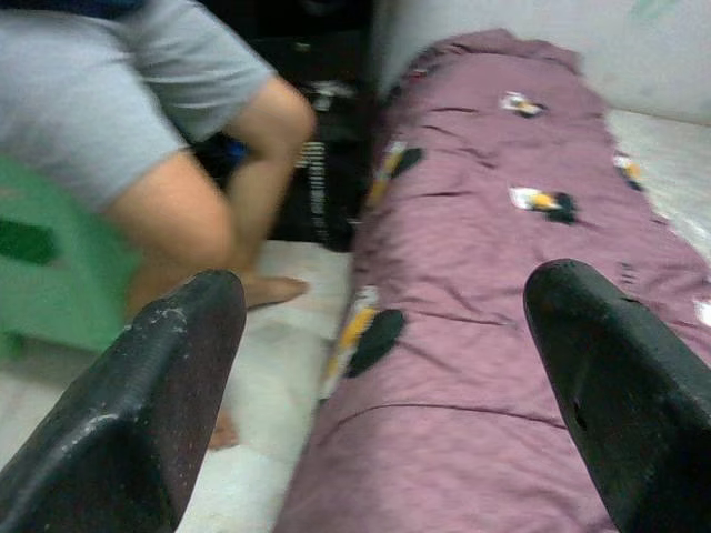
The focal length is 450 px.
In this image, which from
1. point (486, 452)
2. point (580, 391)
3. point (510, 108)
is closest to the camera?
point (580, 391)

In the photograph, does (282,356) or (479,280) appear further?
(282,356)

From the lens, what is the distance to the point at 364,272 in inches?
29.03

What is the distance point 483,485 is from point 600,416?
13.98 inches

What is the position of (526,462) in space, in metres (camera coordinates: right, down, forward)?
(0.148, 0.175, 0.403)

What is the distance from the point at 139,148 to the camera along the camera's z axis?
0.55 metres

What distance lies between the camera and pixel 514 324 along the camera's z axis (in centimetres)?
53.6

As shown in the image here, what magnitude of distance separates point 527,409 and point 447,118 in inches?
27.91

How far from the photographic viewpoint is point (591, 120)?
1114 millimetres

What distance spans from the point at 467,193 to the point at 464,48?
66.8cm

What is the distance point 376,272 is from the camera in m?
0.68

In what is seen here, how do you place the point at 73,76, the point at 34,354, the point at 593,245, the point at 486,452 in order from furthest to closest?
the point at 34,354 > the point at 593,245 > the point at 73,76 > the point at 486,452

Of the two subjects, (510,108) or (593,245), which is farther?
(510,108)

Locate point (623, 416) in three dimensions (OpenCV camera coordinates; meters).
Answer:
(0.040, 0.023, 0.069)

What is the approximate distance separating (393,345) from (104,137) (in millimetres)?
420

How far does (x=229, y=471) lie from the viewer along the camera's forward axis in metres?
0.82

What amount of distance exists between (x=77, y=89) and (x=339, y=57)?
653 mm

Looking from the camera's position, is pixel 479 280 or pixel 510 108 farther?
pixel 510 108

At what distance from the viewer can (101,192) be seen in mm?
541

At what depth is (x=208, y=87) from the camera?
0.75 m

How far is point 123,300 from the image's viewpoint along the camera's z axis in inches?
32.04

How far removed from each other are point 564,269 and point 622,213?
2.723ft

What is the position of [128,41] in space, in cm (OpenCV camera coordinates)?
(-33.4, -32.4, 65.2)
